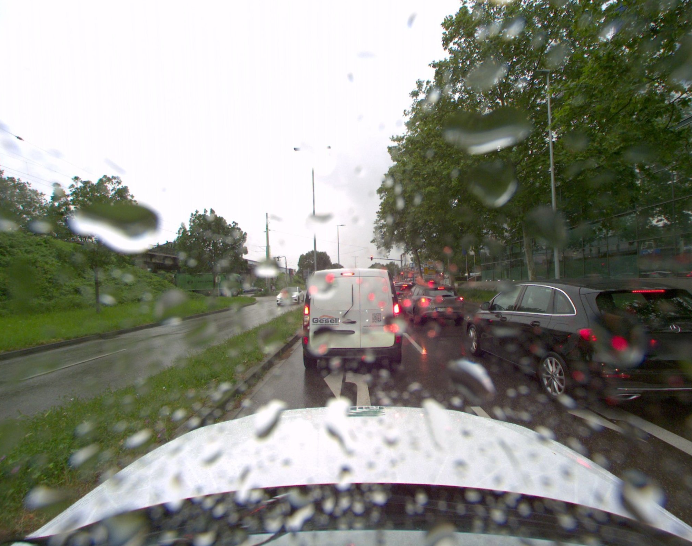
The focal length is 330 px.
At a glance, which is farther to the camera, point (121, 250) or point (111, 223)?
point (121, 250)

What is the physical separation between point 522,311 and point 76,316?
67.7 feet

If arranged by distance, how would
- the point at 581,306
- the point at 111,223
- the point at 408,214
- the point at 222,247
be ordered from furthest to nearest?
1. the point at 222,247
2. the point at 408,214
3. the point at 111,223
4. the point at 581,306

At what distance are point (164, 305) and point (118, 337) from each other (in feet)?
39.5

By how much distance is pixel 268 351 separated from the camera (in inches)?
261

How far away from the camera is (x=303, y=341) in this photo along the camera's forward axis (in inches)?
221

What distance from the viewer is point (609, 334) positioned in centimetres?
348

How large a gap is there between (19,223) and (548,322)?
83.0 meters

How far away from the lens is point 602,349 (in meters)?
3.40

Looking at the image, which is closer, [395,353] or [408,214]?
[395,353]

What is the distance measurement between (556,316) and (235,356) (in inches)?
194

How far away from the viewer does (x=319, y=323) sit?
561 cm

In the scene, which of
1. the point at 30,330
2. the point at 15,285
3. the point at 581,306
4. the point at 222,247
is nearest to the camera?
the point at 581,306

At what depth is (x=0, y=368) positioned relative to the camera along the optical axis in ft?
31.5

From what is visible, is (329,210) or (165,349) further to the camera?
(165,349)

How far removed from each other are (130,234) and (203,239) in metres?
16.8

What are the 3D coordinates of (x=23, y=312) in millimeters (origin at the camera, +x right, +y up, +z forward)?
(-15710, -1937, 16638)

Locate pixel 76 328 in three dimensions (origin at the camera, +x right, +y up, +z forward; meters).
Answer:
(-10.32, -2.13, 13.00)

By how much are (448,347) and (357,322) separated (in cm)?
669

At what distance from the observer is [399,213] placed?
111 feet

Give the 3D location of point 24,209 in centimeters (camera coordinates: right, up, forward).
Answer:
(-6509, 1255, 6962)

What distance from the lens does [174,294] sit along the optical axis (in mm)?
31001

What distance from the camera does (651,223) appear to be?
3236 centimetres
